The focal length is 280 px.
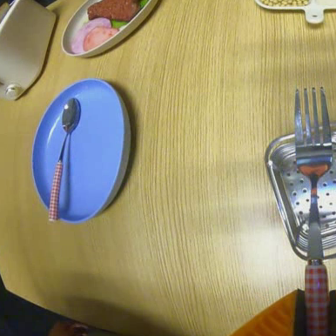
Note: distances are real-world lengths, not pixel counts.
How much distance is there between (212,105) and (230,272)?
0.719 feet

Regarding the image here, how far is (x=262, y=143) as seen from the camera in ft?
0.95

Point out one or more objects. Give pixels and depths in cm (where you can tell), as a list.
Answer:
- blue plate (101,147): 39.1 cm
- white toaster (11,49)
- metal fork (311,143)
- spoon (63,155)

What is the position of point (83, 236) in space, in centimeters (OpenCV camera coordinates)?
(-14.0, 10.9, 41.6)

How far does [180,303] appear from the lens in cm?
33.4

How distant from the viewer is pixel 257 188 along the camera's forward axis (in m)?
0.29

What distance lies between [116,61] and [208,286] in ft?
1.24

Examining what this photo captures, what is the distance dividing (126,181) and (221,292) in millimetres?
194

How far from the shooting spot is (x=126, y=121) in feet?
1.16

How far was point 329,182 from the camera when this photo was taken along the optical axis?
245mm

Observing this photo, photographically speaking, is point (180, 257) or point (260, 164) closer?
point (260, 164)

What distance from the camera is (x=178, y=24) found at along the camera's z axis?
37.4cm

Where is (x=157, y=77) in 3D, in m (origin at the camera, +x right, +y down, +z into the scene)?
(-0.024, -0.134, 0.370)

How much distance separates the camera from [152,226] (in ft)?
1.16

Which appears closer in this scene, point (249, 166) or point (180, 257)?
point (249, 166)

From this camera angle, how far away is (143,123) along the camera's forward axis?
0.37 m

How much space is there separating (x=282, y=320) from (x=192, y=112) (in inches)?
11.08
